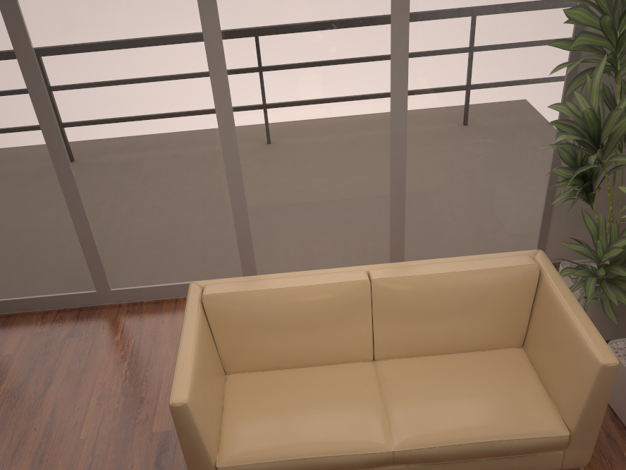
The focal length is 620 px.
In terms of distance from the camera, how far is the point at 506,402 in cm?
274

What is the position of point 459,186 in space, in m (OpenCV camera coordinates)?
(0.94, -0.30, 4.06)

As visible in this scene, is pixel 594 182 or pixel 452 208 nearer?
pixel 594 182

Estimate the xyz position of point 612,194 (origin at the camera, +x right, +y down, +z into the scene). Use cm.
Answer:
(164, -22, 346)

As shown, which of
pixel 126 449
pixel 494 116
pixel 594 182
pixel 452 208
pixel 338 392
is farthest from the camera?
pixel 452 208

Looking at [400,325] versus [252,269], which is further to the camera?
[252,269]

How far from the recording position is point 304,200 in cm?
404

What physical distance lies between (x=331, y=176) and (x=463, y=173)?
83cm

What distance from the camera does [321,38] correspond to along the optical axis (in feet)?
11.7

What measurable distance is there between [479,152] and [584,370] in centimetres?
178

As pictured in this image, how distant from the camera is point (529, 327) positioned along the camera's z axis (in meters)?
3.05

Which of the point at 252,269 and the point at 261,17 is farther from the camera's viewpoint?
the point at 252,269

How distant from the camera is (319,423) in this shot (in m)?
2.70

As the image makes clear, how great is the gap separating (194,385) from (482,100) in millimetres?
2411

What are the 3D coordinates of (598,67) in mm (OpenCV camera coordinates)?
(1297, -754, 2955)

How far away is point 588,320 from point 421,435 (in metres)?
0.86

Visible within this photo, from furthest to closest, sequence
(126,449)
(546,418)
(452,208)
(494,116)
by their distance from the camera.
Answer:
(452,208), (494,116), (126,449), (546,418)

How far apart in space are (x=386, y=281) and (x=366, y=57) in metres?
1.39

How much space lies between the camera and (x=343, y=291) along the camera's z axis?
292cm

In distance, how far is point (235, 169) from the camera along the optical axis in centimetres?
390

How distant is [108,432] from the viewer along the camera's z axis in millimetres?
3296

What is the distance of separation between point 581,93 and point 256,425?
210cm

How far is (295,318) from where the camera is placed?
294cm
